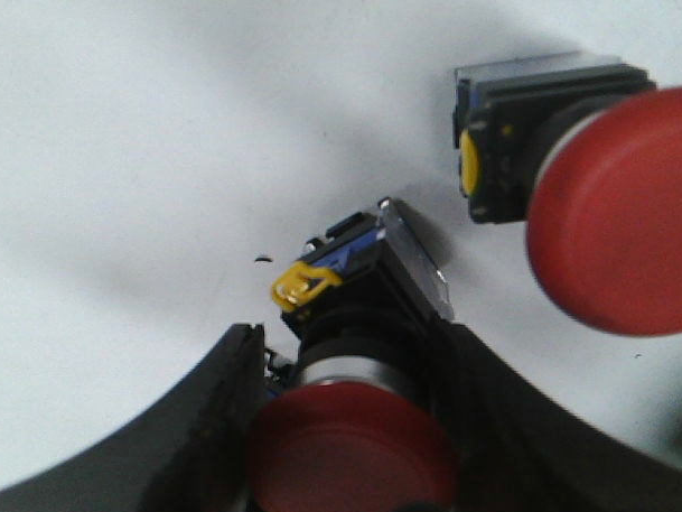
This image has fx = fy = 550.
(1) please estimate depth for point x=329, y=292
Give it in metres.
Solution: 0.126 m.
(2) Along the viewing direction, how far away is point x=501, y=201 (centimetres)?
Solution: 11.4 cm.
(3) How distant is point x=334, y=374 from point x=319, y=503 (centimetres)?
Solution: 2.3 cm.
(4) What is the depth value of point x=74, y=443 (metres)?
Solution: 0.195 m.
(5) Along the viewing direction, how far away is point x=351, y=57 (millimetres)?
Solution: 139 mm.
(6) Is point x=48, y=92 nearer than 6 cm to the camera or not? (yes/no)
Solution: No.
